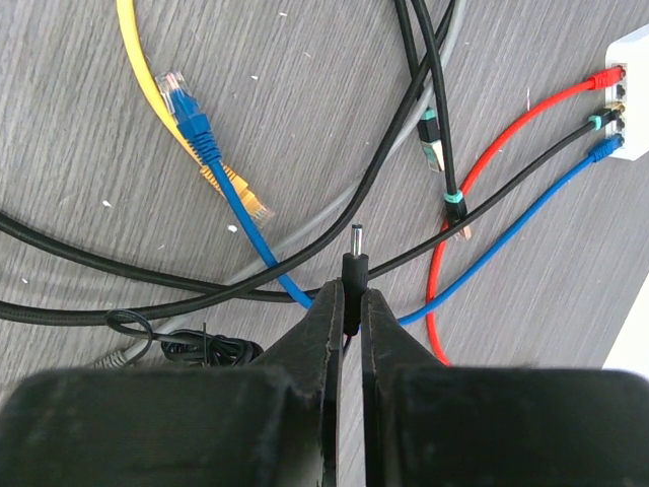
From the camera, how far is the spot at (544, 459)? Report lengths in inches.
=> 1.1 inches
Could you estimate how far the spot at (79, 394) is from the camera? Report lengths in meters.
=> 0.035 meters
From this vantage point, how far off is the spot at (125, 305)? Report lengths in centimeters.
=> 23.6 centimeters
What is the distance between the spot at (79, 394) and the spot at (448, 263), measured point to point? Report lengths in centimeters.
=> 32.3 centimeters
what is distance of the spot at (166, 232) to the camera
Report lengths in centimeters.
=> 23.4 centimeters
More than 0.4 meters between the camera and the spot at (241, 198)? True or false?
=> False
